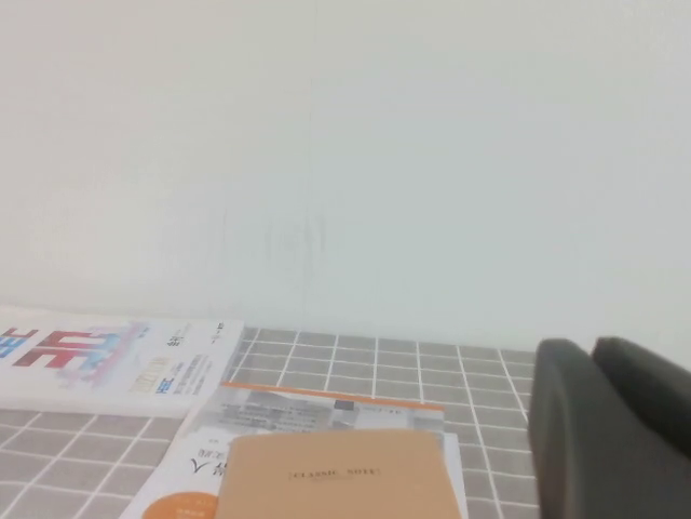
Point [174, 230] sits 68 cm from the camera.
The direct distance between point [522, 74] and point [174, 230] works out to 37 cm.
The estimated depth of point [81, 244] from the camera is 69 cm.
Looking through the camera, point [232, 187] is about 66 cm away.
